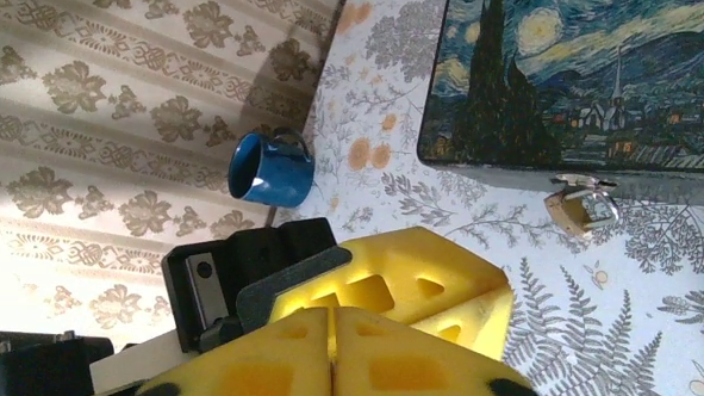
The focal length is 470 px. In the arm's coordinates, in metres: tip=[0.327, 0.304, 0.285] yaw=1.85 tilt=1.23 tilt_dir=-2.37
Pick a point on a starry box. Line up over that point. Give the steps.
Starry box: at (560, 47)
Spot straight below the gripper: (692, 372)
Error right in the image ~ -0.001 m
Error up in the image ~ 0.176 m
Image right, in the arm's axes = (cos(yaw), sin(yaw)) = (cos(1.85), sin(1.85)) = (-0.276, 0.961)
Image up, in the arm's axes = (-sin(yaw), cos(yaw)) = (-0.961, -0.276)
Move = error right * image right + error up * image up = -0.001 * (-0.276, 0.961) + 0.176 * (-0.961, -0.276) = (-0.169, -0.050) m
Goal = tip + move = (0.327, 0.304) + (-0.169, -0.050) = (0.158, 0.254) m
Length of the move = sqrt((-0.169)**2 + (-0.050)**2) = 0.176 m
Lined up before moving (within 0.02 m)? 0.176 >= 0.02, so no
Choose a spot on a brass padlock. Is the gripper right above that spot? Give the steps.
Brass padlock: at (580, 206)
Spot straight below the gripper: (692, 372)
Error right in the image ~ -0.046 m
Error up in the image ~ 0.106 m
Image right, in the arm's axes = (cos(yaw), sin(yaw)) = (cos(1.85), sin(1.85)) = (-0.276, 0.961)
Image up, in the arm's axes = (-sin(yaw), cos(yaw)) = (-0.961, -0.276)
Move = error right * image right + error up * image up = -0.046 * (-0.276, 0.961) + 0.106 * (-0.961, -0.276) = (-0.089, -0.073) m
Goal = tip + move = (0.327, 0.304) + (-0.089, -0.073) = (0.238, 0.231) m
Length of the move = sqrt((-0.089)**2 + (-0.073)**2) = 0.115 m
Lined up (within 0.02 m)? 0.115 >= 0.02, so no
